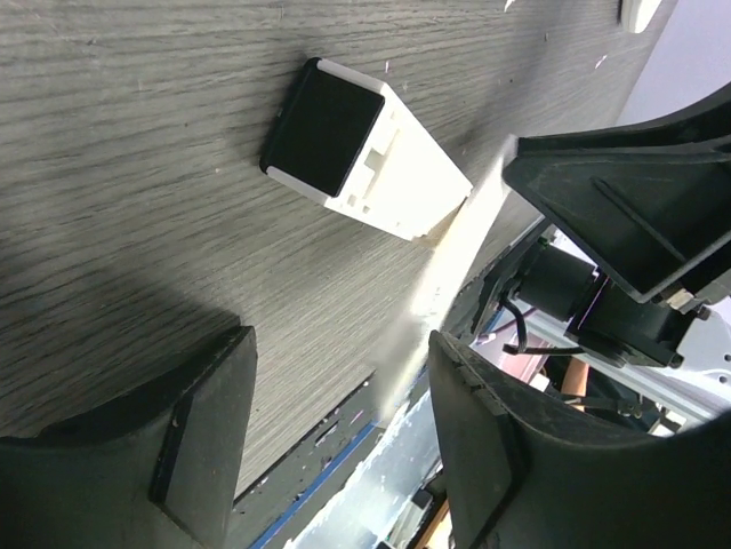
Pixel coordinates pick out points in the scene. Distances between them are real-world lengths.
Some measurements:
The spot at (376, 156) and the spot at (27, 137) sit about 2.7 in from each other.
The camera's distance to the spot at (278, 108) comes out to 4.5 in.
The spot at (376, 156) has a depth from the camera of 4.5 in.
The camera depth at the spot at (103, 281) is 3.8 in.
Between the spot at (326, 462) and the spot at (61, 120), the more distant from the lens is the spot at (326, 462).
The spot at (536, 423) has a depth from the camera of 3.0 in.
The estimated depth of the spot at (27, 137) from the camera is 2.8 in.
